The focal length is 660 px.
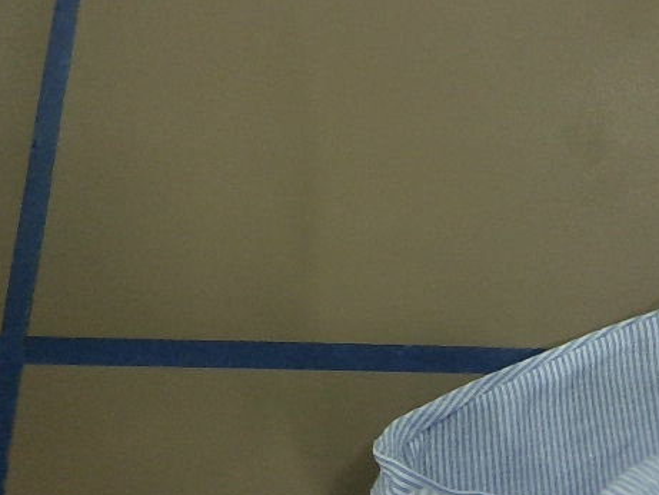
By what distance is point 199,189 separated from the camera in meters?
0.26

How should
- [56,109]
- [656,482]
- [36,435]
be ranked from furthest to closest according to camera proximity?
[56,109]
[36,435]
[656,482]

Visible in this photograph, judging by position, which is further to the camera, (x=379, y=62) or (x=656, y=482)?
(x=379, y=62)

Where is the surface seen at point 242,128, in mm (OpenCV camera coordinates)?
(-35, -48, 267)

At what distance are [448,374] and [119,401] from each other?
0.387ft

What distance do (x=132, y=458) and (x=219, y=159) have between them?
113mm

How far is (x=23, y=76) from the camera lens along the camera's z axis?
10.71 inches

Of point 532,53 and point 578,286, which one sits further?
point 532,53

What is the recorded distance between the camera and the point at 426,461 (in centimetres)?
23.2

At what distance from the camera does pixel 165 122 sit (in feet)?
0.88

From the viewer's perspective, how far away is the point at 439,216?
0.845ft

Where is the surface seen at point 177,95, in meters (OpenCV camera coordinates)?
(-0.061, -0.061, 0.270)

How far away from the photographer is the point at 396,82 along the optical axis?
27.1 centimetres

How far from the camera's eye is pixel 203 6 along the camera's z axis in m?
0.28

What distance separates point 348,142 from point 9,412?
15.7 centimetres

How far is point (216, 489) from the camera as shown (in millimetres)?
237

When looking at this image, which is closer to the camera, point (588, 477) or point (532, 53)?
point (588, 477)

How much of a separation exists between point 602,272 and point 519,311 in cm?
3.7

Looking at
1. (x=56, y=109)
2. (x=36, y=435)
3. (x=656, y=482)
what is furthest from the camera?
(x=56, y=109)

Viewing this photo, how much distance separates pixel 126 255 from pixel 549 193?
0.17m

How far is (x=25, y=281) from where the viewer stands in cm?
25.3

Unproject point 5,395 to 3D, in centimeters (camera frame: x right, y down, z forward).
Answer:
(-11.4, 5.2, 24.4)

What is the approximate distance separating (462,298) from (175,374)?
109 mm
